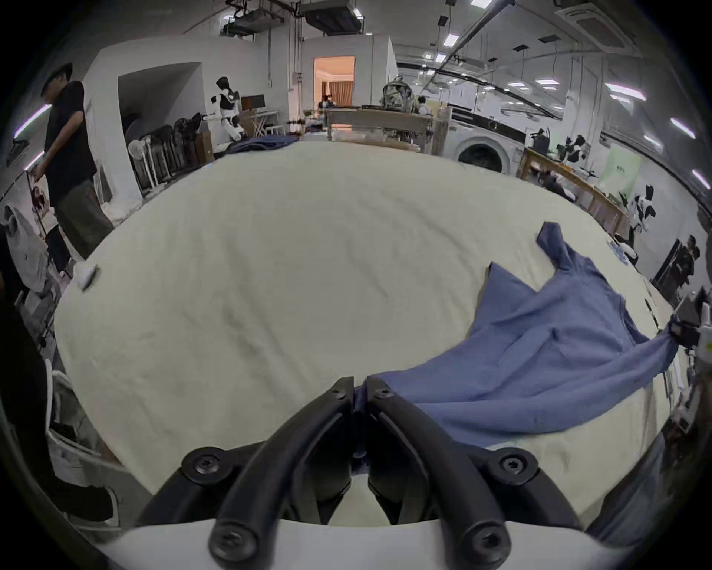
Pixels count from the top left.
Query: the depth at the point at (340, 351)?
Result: 7.1 in from the camera.
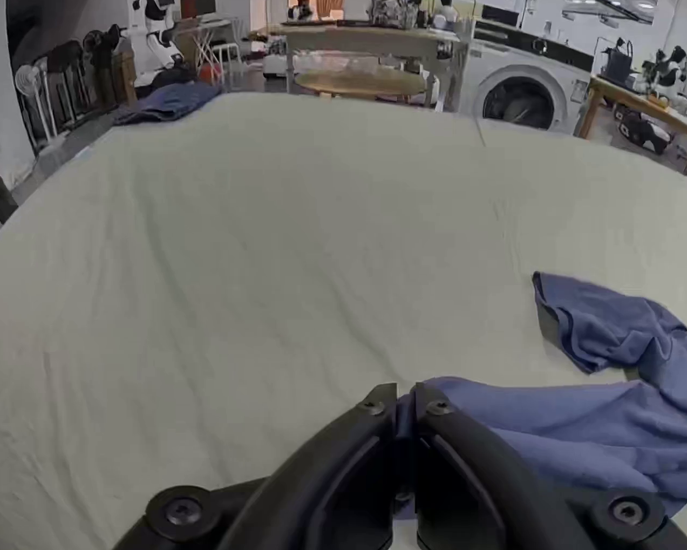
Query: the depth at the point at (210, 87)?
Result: 30.7 in from the camera.
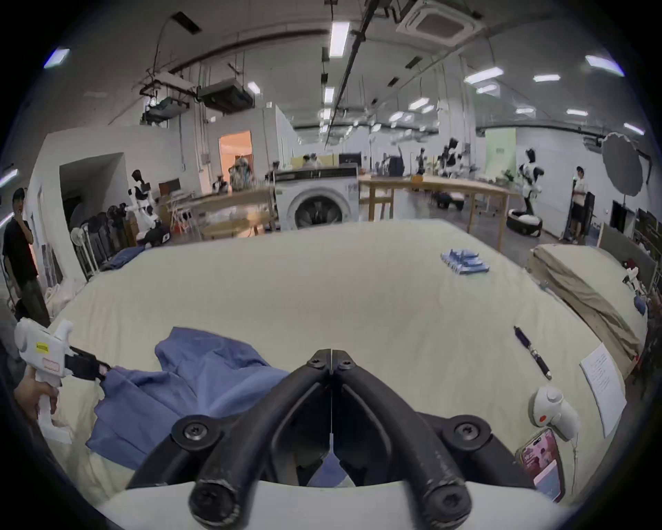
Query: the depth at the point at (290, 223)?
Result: 55.5 in from the camera.
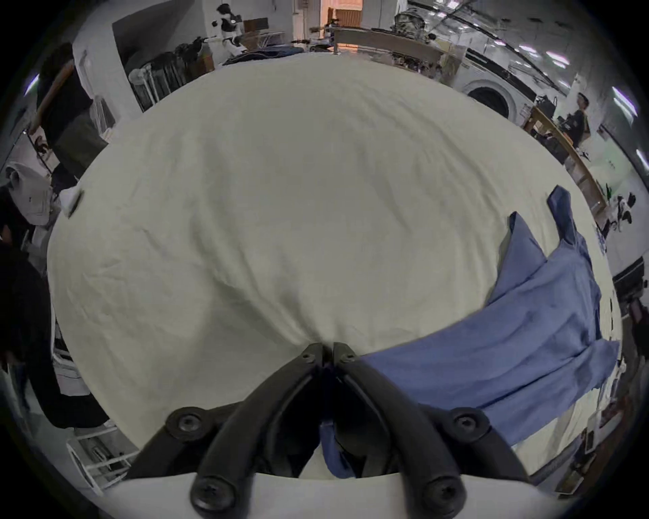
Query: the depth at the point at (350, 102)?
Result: 9.2 in from the camera.
